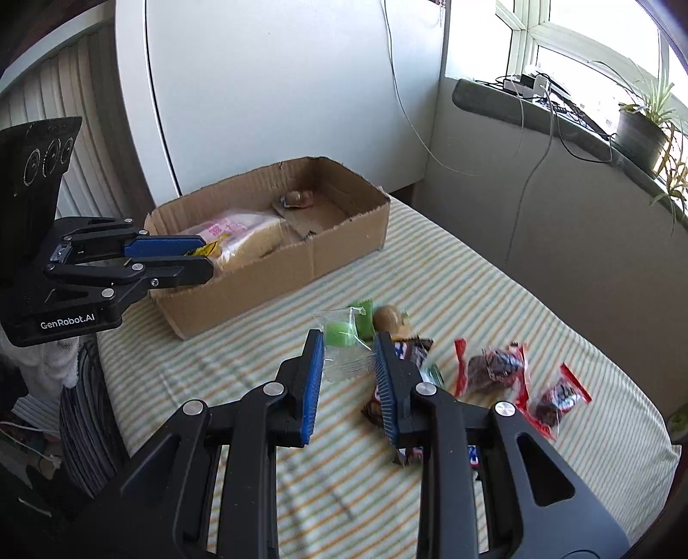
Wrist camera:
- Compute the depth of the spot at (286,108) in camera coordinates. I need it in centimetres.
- Approximately 34.6 cm.
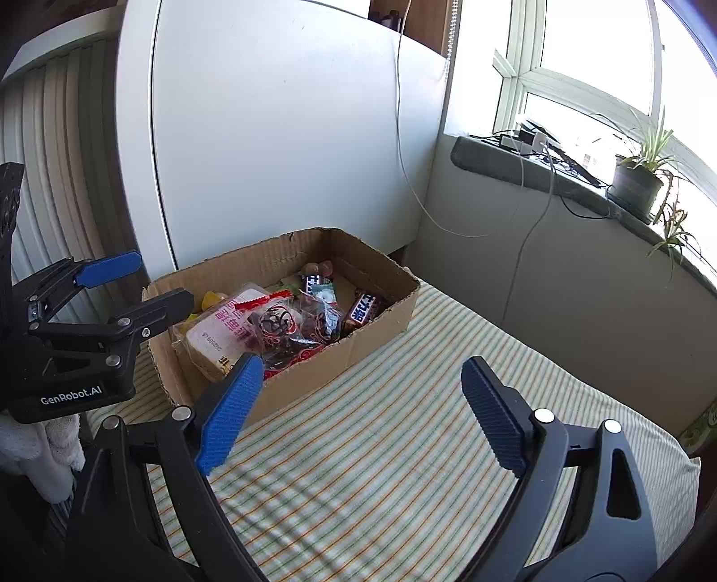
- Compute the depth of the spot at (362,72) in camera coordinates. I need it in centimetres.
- Approximately 34.4 cm.
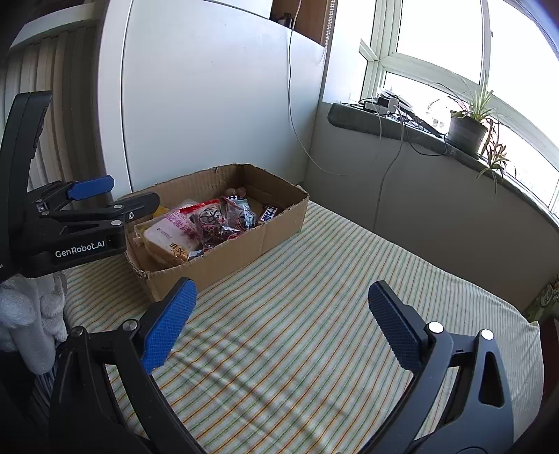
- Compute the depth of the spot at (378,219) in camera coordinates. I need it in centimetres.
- Approximately 67.6 cm.
